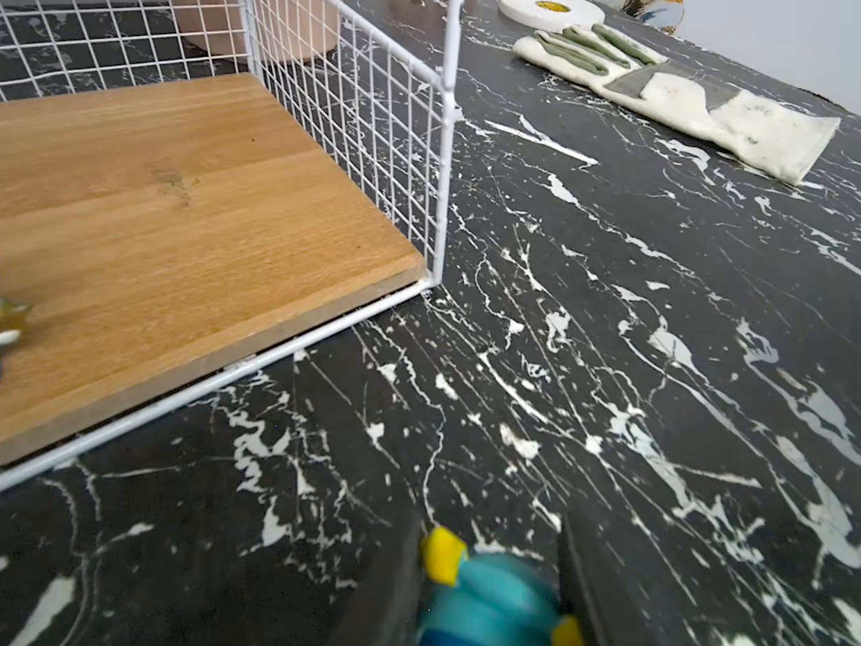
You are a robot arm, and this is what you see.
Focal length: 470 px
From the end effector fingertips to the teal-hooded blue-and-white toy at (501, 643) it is 2 centimetres.
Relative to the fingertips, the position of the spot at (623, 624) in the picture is lower.
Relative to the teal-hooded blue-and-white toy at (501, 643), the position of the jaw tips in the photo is higher.
